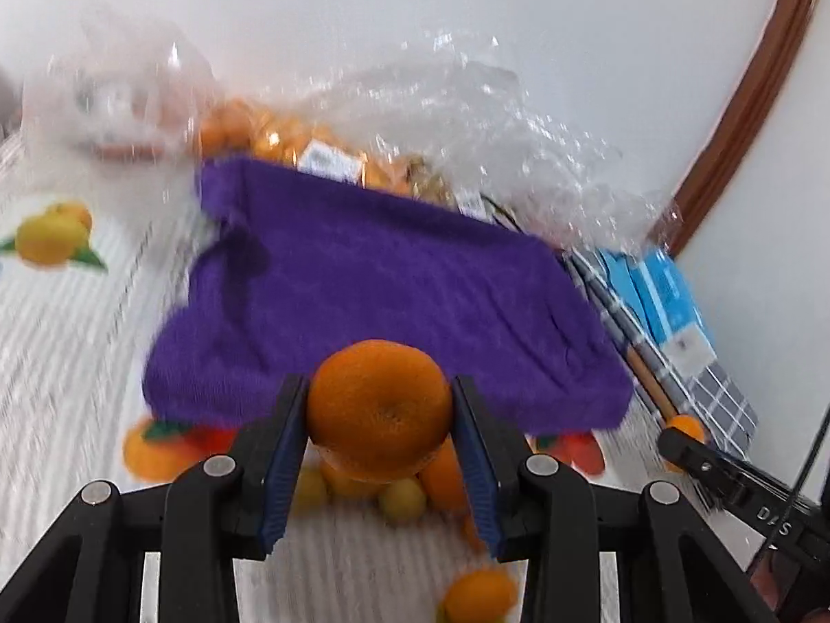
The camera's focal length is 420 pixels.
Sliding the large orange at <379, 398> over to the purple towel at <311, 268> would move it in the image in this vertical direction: up.
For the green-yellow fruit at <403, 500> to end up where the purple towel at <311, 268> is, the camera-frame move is 6.1 cm to the left, 11.4 cm up and 12.0 cm forward.
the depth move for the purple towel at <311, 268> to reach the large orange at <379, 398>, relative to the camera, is closer
